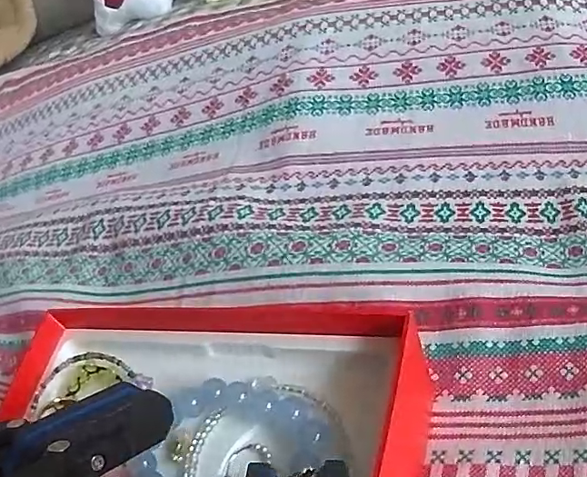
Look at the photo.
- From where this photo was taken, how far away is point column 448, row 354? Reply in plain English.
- Relative to the camera, point column 448, row 354 sits at a depth of 220 mm.
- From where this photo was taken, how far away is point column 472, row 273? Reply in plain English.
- Relative to the camera, point column 472, row 273 sits at a depth of 235 mm.
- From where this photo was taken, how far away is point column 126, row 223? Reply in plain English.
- Relative to the camera, point column 126, row 223 sits at a depth of 339 mm.
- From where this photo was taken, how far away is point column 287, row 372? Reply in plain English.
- Relative to the camera, point column 287, row 372 sits at a depth of 201 mm.
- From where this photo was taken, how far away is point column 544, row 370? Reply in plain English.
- Relative to the camera, point column 544, row 370 sits at a depth of 198 mm.
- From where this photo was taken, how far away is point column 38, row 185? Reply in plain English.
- Relative to the camera, point column 38, row 185 sits at a depth of 448 mm.
